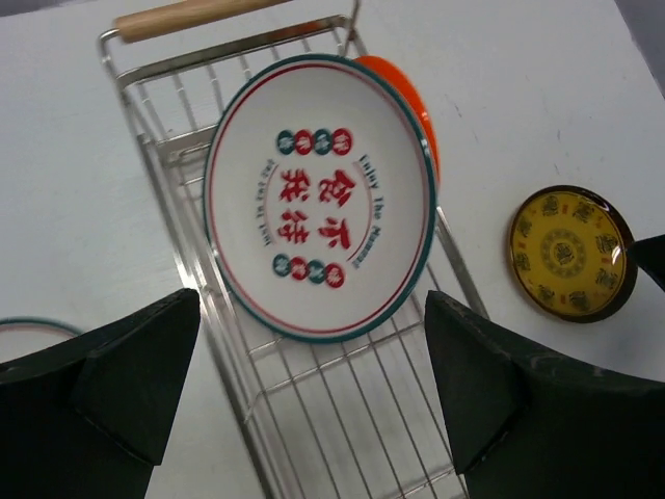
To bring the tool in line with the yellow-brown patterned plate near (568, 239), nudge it right.
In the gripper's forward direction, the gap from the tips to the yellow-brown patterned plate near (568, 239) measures 21.7 cm.
